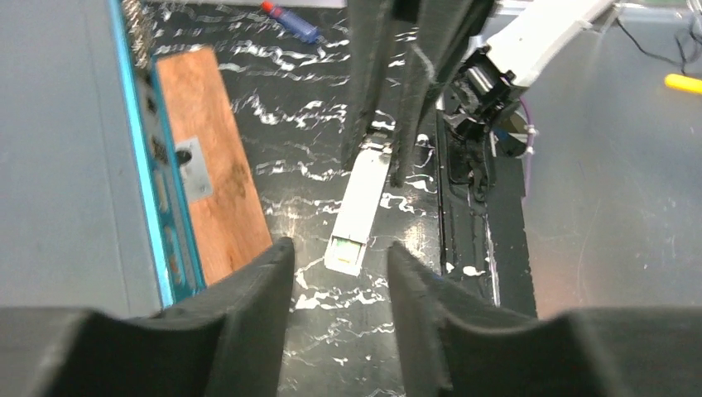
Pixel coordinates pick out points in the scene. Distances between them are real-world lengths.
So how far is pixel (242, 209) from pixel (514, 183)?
roughly 0.405 metres
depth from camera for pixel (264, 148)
roughly 0.551 metres
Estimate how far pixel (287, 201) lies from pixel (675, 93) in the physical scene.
roughly 0.683 metres
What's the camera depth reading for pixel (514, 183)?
roughly 0.541 metres
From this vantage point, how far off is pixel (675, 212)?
roughly 0.533 metres
